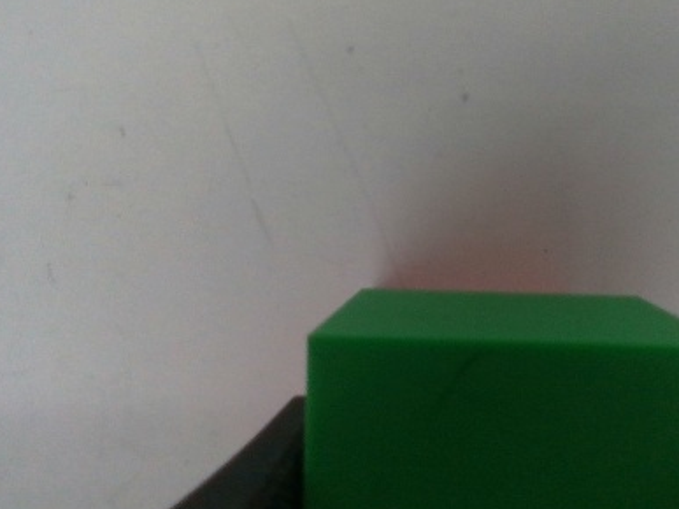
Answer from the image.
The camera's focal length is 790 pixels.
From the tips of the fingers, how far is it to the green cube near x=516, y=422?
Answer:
2.2 cm
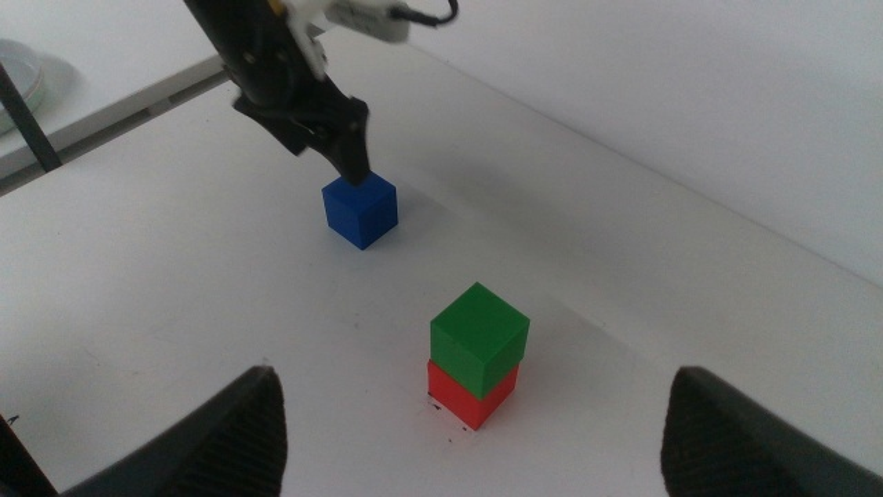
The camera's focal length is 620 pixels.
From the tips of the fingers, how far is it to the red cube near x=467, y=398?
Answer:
34.9 cm
